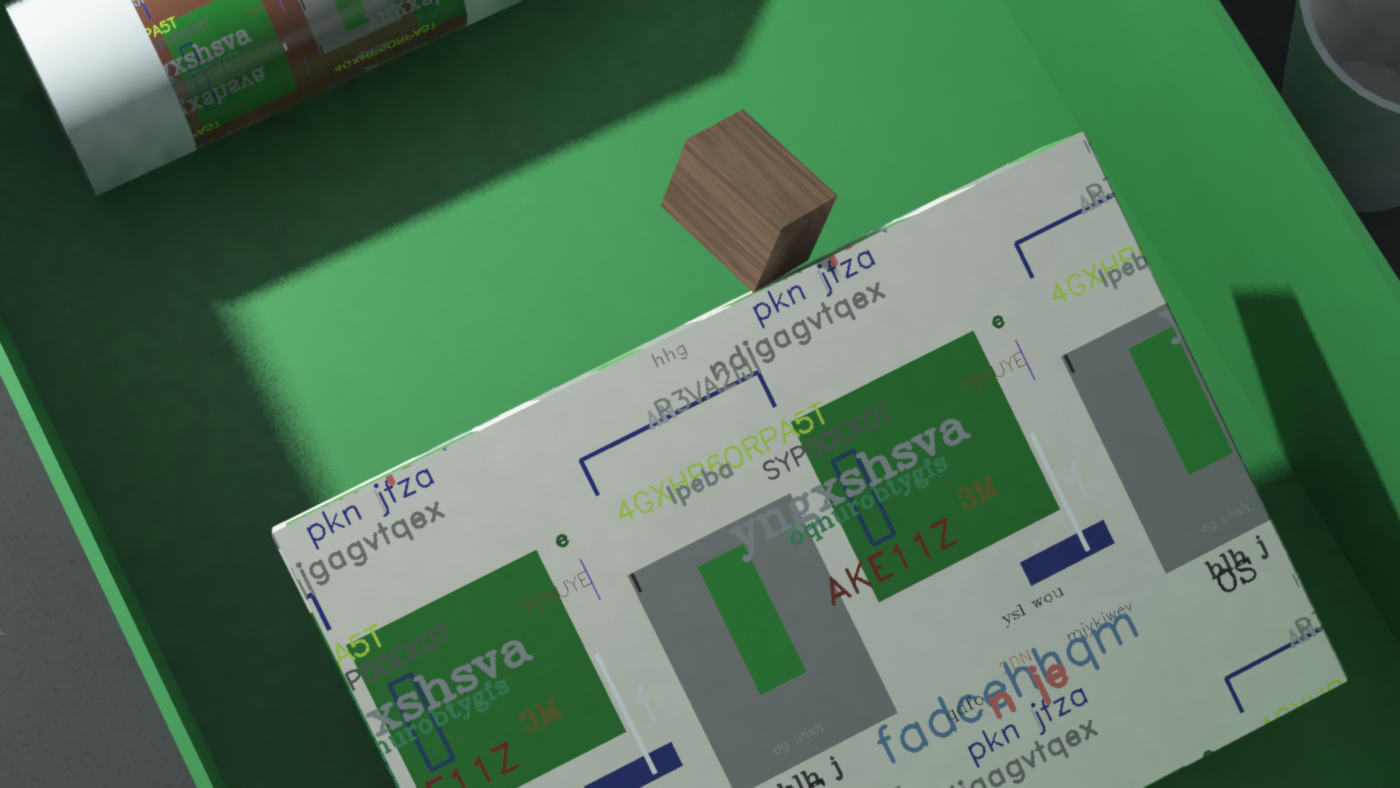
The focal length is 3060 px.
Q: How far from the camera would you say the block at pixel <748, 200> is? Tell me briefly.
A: Somewhere near 983 millimetres.
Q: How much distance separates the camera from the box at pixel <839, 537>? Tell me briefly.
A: Maybe 985 millimetres.
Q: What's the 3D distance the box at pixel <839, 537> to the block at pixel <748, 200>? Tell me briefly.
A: Roughly 112 millimetres in a straight line.
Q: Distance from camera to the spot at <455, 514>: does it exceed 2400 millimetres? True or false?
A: False.
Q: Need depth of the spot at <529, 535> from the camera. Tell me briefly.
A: 971 millimetres, roughly.
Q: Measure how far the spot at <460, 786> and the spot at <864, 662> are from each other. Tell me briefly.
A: Somewhere around 135 millimetres.
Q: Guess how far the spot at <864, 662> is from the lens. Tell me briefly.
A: About 986 millimetres from the camera.
